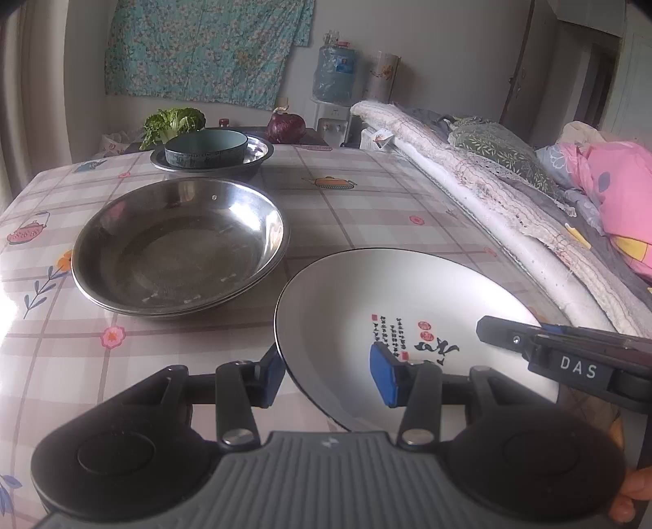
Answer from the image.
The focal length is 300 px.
Which is nearest the camera out of the table @ x=367, y=204 and pixel x=375, y=267? -> pixel x=375, y=267
What depth would a depth sensor at the camera report for the steel basin @ x=179, y=248? Use inches. Round it. Number only. -> 10
Checking: how far is the white plate @ x=391, y=301 from the steel basin @ x=179, y=248? Use inches. Round it. Number only. -> 8
What is the depth value of the white plate @ x=391, y=301? Use inches. Round it. Number only. -> 8
Pixel x=568, y=194 farther than pixel x=122, y=308 by? Use inches. Round it. Number only. -> 18
What's the distance to pixel x=82, y=251 from the camera position? Use inches. Round it. Number only. -> 8
